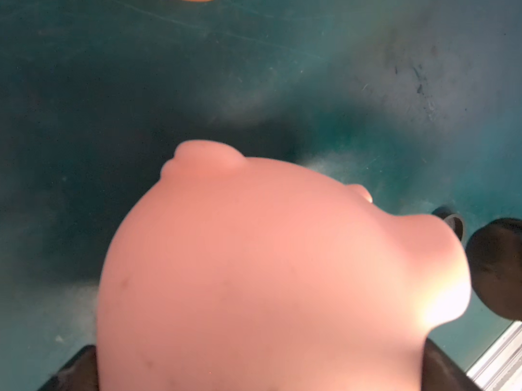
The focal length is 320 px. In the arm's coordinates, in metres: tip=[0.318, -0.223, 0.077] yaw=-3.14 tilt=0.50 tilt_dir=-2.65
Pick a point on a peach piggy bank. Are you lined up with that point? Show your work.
Peach piggy bank: at (275, 297)
Where the gripper would land: (195, 235)
Error right in the image ≈ -0.003 m
Error up in the image ≈ 0.025 m (measured in the arm's xy plane; from this camera angle, the point appears below the landing spot)
Image right, in the arm's axes = (cos(yaw), sin(yaw)) = (cos(-3.14), sin(-3.14)) = (-1.000, -0.002)
Image up, in the arm's axes = (-sin(yaw), cos(yaw)) = (0.002, -1.000)
Move = error right × image right + error up × image up = -0.003 × (-1.000, -0.002) + 0.025 × (0.002, -1.000) = (0.003, -0.025) m
Target = tip + move = (0.318, -0.223) + (0.003, -0.025) = (0.321, -0.248) m
Length of the move = √(0.003² + (-0.025)²) = 0.025 m
Lined up (within 0.02 m)? 0.025 ≥ 0.02, so no
